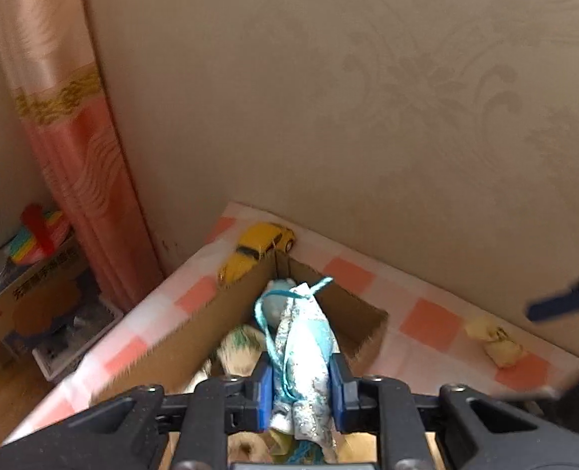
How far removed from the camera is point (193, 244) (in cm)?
75.4

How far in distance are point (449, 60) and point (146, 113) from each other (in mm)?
509

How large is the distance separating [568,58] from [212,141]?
0.461m

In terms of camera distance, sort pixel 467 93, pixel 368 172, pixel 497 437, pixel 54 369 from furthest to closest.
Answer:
pixel 54 369, pixel 368 172, pixel 467 93, pixel 497 437

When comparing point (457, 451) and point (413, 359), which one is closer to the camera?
point (457, 451)

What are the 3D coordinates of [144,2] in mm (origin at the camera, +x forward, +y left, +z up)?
(444, 214, 349)

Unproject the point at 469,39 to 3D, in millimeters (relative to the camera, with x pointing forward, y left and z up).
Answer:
(247, -142, 163)

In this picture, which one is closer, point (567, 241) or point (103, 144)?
point (567, 241)

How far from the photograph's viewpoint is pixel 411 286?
0.406 meters

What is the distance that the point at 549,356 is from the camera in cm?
31.5

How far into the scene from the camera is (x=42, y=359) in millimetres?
807

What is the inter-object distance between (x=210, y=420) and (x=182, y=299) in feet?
1.177

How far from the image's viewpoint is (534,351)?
1.058 feet

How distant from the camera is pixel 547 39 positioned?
0.669ft

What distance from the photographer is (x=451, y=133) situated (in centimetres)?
30.6

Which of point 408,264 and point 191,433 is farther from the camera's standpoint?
point 408,264

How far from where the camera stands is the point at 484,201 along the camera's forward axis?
0.318m

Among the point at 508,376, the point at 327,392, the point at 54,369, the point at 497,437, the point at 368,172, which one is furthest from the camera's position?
the point at 54,369

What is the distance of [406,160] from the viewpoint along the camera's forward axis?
0.353 m

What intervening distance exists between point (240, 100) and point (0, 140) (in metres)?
0.794

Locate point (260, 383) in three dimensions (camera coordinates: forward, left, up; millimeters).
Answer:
(105, 9, -44)

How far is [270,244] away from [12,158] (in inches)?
34.60

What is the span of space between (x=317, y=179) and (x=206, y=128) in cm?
19.4
